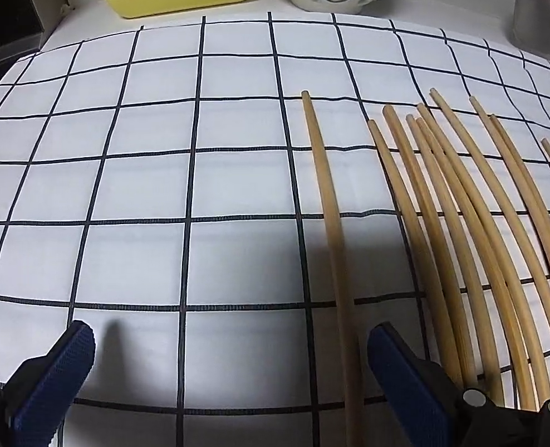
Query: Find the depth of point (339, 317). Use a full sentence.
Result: Point (339, 317) appears at a camera distance of 125 millimeters.
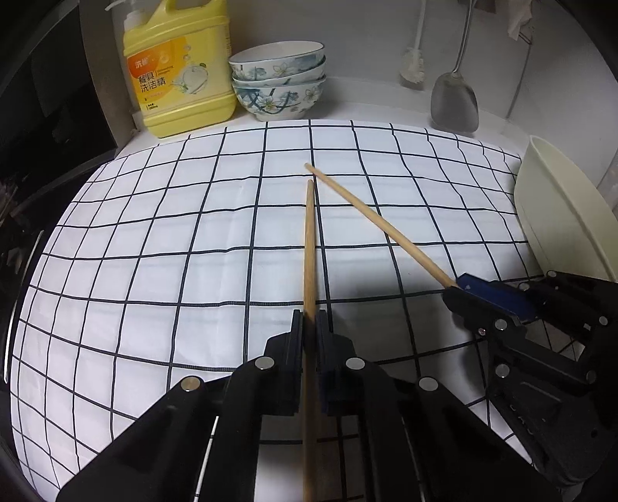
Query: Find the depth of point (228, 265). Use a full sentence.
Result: Point (228, 265) appears at a camera distance of 147 millimeters.
